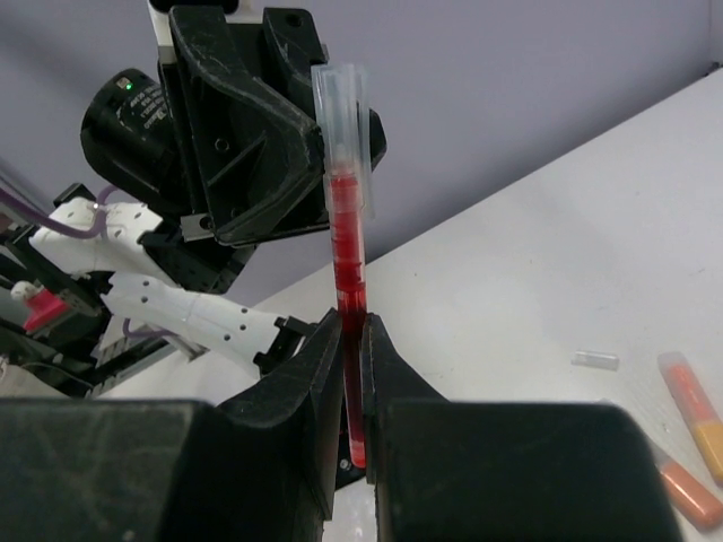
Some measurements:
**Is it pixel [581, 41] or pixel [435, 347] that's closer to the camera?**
pixel [435, 347]

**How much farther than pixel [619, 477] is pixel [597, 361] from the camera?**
around 16.7 inches

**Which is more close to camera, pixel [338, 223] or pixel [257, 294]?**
pixel [338, 223]

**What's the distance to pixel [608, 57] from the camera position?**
around 26.8 inches

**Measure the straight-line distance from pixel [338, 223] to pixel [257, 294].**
around 27.7 inches

